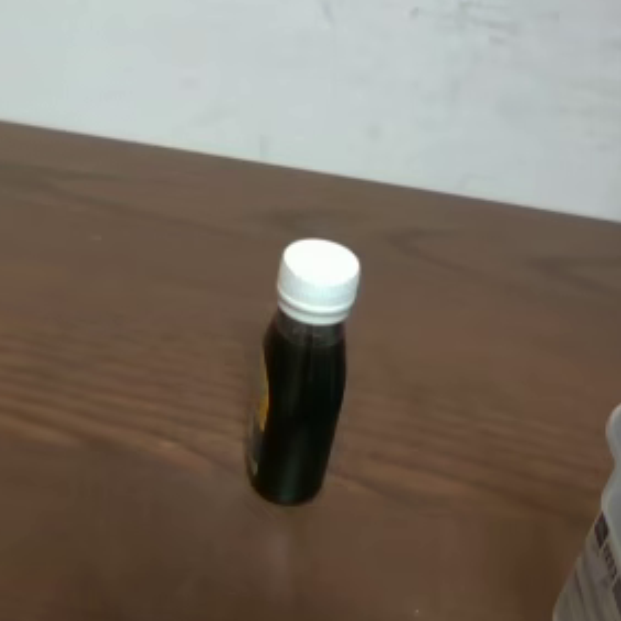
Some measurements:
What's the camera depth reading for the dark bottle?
25.9 cm.
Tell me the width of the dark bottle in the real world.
3.2 cm.
